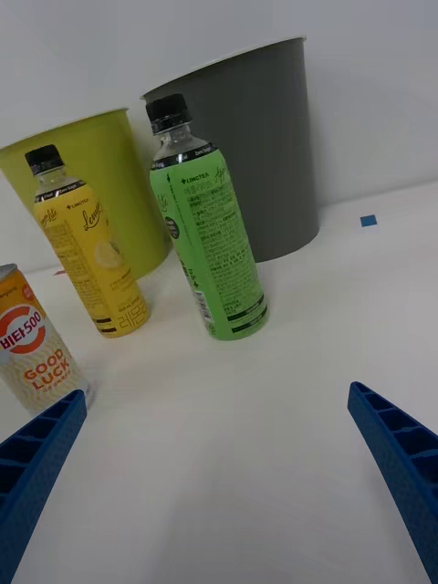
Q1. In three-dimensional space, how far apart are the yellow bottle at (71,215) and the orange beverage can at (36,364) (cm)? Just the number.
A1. 14.7

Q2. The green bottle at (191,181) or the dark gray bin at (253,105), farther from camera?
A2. dark gray bin

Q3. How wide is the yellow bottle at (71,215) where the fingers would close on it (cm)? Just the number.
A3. 5.8

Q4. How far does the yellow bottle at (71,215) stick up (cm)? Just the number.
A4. 19.9

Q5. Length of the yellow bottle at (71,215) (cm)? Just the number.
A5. 20.4

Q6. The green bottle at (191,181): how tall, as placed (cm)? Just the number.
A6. 20.1

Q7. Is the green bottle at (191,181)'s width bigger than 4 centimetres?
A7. Yes.

